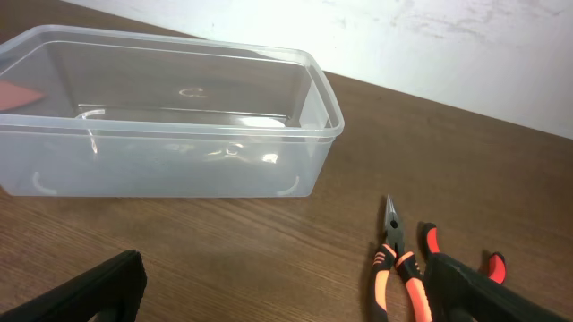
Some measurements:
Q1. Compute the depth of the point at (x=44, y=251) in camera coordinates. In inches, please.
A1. approximately 9.2 inches

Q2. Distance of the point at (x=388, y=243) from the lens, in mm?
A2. approximately 279 millimetres

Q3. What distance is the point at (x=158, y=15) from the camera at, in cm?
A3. approximately 64.0 centimetres

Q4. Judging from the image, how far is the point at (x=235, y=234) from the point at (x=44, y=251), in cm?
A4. approximately 15.5 centimetres

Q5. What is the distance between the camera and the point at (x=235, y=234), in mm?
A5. approximately 273 millimetres

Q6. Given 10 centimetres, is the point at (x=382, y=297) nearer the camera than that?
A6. nope

